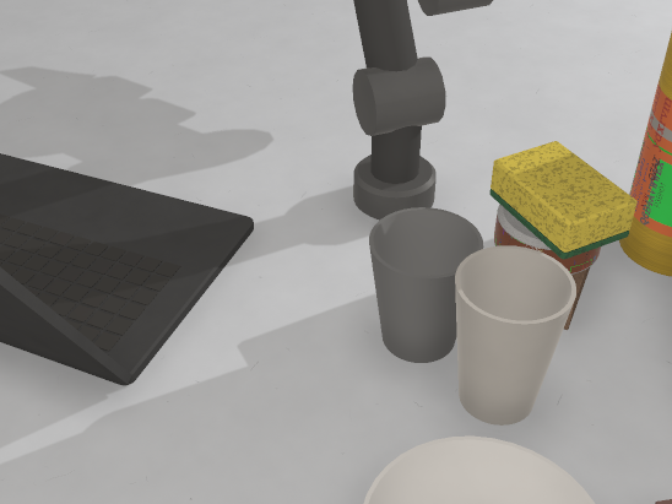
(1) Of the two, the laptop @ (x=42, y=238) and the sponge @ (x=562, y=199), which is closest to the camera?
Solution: sponge
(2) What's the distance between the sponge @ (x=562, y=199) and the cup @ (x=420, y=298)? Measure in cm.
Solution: 14
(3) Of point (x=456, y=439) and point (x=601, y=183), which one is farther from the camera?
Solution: point (x=601, y=183)
